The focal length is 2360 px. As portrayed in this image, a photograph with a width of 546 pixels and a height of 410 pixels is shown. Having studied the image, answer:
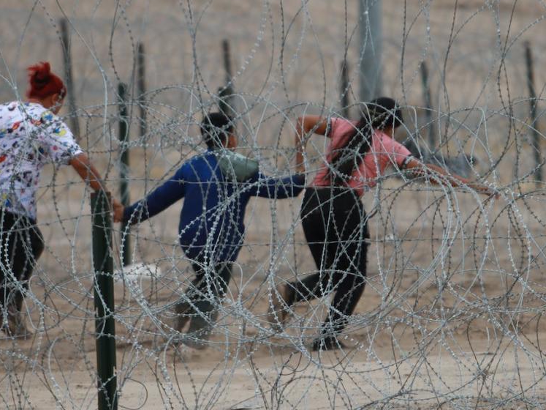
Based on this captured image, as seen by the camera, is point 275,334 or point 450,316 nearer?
point 275,334

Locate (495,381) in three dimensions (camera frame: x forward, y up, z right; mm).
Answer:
(11459, -860, 1083)

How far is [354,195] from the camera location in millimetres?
11183

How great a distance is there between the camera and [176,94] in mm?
27931

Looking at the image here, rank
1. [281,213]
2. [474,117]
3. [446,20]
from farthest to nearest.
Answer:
[446,20]
[474,117]
[281,213]

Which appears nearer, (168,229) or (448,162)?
(448,162)

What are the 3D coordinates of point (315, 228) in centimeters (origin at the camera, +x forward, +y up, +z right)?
(1260, -12, 23)

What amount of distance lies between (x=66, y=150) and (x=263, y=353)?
305 centimetres

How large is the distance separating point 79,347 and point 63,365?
8.26 feet

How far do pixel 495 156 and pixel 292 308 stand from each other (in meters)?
15.9

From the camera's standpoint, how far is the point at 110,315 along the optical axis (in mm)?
7516

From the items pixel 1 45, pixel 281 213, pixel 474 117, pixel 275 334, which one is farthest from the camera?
pixel 1 45

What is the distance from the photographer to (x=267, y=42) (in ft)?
142

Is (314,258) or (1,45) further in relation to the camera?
(1,45)

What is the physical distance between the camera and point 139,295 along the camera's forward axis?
25.2 feet

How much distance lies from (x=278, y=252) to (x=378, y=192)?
0.45m

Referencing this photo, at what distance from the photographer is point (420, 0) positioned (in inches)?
399

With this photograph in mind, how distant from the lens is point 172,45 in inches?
1665

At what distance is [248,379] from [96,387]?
3.92m

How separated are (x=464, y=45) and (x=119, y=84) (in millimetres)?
24732

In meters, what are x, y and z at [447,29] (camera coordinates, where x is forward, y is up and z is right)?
(49.66, 3.69, 3.68)

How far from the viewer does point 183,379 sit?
38.6ft

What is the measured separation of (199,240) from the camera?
12951 mm
